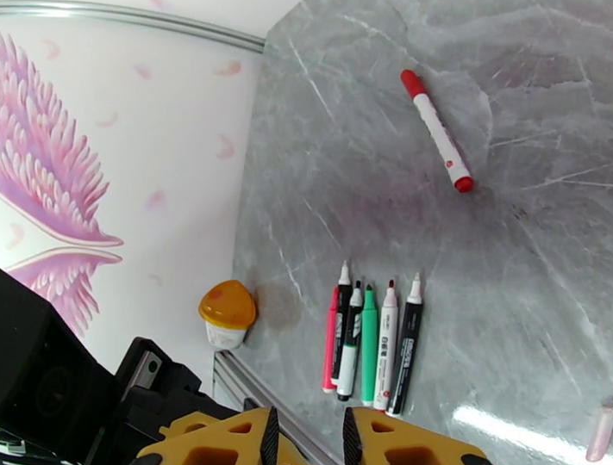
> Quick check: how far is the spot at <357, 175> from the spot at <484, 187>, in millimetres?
171 millimeters
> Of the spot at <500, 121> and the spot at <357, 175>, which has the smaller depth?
The spot at <500, 121>
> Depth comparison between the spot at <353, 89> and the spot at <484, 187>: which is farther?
The spot at <353, 89>
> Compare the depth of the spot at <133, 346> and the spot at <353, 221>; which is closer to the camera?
The spot at <133, 346>
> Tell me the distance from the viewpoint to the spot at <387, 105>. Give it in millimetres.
374 millimeters
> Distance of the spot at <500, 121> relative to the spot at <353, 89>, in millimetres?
225 millimeters
